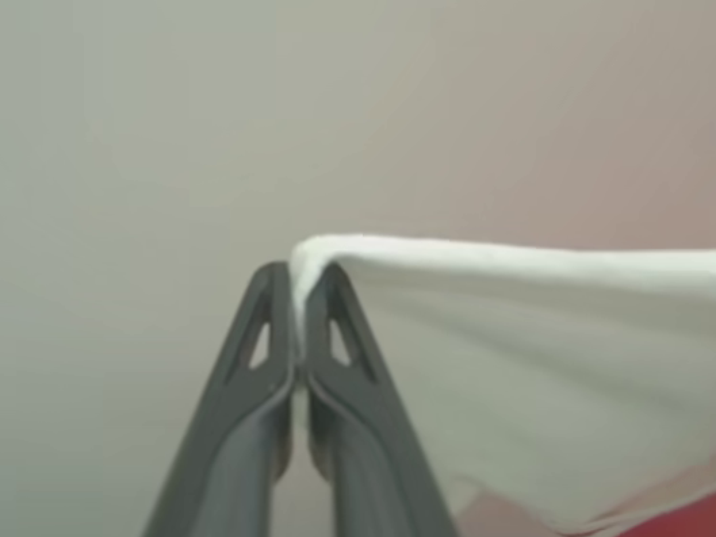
Input: Straight-line distance, point (153, 300) to point (248, 57) (centimetres)? Tell me briefly.
Output: About 14.6 centimeters apart.
Input: What's the z-distance of point (108, 139) from the camera (centimetres)? Tell me briefly.
Output: 31.6 centimeters, roughly.
Input: Of the two, point (248, 57) and point (153, 300), which one is farther back? Answer in a sentence.
Output: Point (153, 300) sits farther back.
Input: Estimate, in the real 3D scene, the distance from point (157, 394) to point (57, 505). Report lengths in centimetres. Tell me briefly.
Output: About 11.8 centimeters, straight-line.
